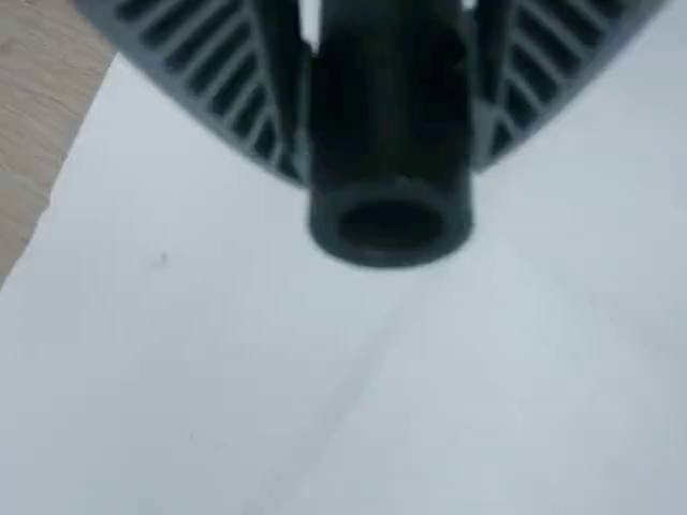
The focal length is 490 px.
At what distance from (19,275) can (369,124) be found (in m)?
0.175

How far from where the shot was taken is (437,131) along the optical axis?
7.9 cm

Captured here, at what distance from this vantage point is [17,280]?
19.2cm

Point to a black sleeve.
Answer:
[392,161]

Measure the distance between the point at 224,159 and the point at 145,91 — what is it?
40 millimetres

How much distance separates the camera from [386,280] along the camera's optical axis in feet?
0.738

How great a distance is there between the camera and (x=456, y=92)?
8.2 cm

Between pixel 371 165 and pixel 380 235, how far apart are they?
0.018 m

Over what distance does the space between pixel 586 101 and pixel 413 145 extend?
0.208m

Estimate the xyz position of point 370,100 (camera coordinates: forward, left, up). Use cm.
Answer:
(8.0, -0.5, 2.4)

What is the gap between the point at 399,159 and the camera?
0.251 ft

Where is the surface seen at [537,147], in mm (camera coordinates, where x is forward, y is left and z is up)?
(239, -98, 50)

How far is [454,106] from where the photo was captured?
3.21 inches

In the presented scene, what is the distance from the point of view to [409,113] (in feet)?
0.257

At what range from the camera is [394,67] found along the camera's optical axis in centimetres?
8.0
